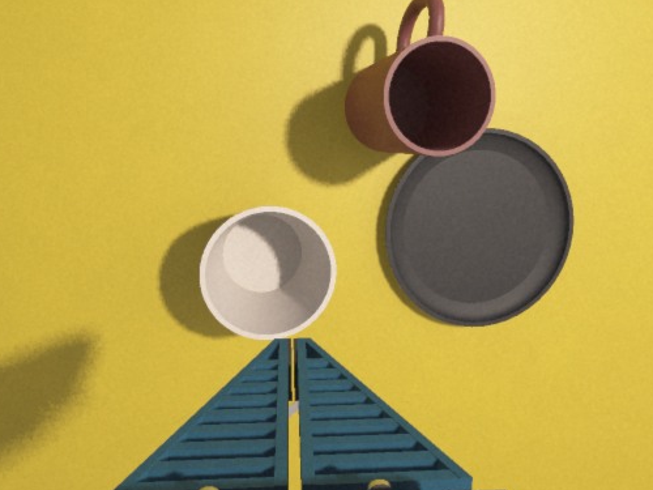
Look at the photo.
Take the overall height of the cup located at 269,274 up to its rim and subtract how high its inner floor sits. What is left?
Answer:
Approx. 2.5in
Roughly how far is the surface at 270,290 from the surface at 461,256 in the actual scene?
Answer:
Approx. 6.2in
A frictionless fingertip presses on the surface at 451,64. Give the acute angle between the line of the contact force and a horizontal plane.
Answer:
Approx. 0 degrees
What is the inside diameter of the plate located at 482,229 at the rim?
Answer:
Approx. 6.1in
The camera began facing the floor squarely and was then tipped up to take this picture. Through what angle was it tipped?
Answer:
Approx. 16 degrees
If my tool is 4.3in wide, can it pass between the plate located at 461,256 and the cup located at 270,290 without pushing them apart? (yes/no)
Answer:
No
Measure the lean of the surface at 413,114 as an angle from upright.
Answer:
Approx. 90 degrees
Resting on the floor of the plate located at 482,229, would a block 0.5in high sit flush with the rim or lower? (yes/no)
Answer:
No
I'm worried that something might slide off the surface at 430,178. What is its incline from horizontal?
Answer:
Approx. 2 degrees
